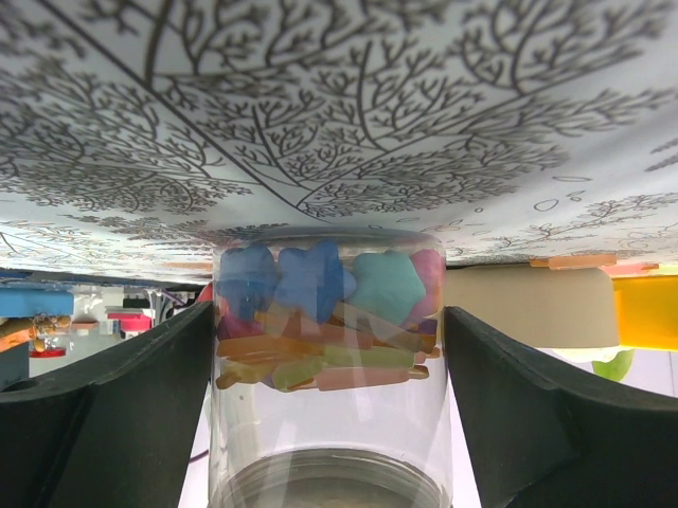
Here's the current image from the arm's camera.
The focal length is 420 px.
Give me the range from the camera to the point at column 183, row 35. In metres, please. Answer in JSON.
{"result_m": 0.032}
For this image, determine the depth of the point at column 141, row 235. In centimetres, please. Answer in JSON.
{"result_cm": 13.0}
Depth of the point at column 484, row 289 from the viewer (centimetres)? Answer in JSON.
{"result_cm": 22.4}
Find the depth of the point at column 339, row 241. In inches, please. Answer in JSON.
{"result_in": 4.6}
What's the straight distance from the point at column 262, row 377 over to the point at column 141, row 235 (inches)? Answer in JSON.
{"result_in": 2.3}
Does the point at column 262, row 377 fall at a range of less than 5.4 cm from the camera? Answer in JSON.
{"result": false}
